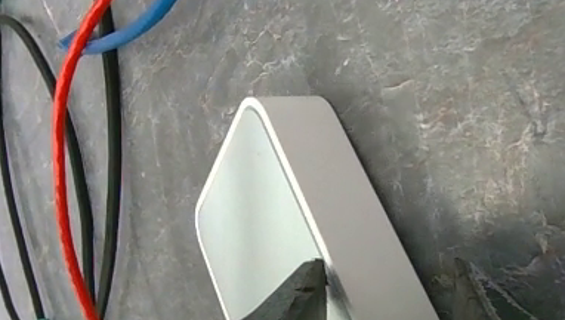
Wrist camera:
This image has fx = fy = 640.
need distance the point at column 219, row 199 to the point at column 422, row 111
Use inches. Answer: 2.8 in
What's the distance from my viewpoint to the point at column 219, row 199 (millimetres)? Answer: 195 mm
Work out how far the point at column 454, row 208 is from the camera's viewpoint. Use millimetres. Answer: 148 mm
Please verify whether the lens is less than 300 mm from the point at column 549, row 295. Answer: yes
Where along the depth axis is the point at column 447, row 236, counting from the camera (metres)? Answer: 0.151 m
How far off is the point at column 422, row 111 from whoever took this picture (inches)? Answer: 6.1 in
